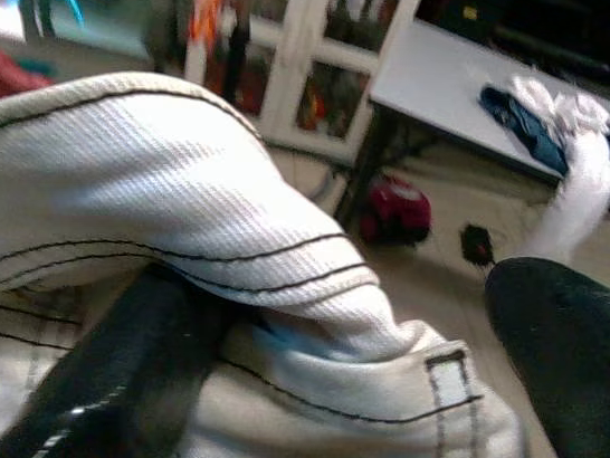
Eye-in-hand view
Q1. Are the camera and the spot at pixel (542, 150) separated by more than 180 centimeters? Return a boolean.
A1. False

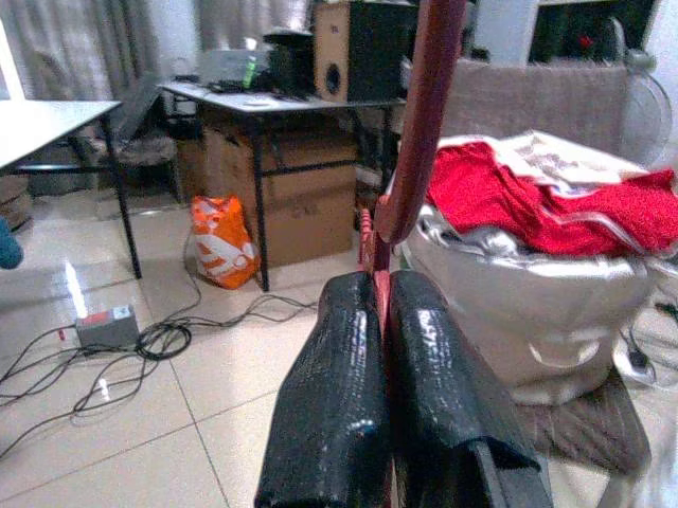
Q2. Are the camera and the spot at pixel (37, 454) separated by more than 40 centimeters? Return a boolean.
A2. True

